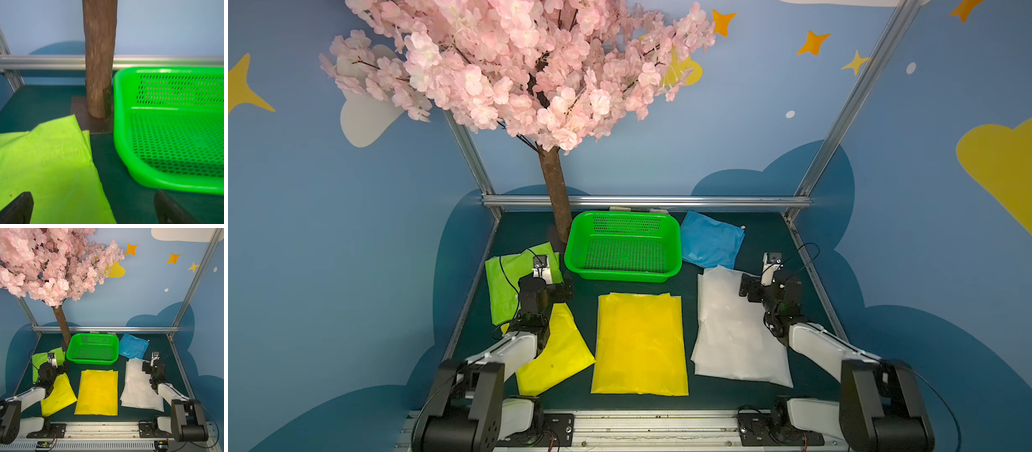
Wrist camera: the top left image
(1) If we only count the gripper's forward direction, how far is the metal plate at pixel (84, 116) from the fingertips? A rough figure will do.
Solution: About 21 cm
(2) On which side, left or right, of the fingers is the metal plate at pixel (84, 116)?
Solution: Left
